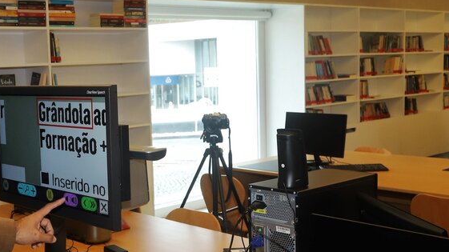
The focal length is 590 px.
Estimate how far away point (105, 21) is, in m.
5.168
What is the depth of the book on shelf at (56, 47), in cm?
485.7
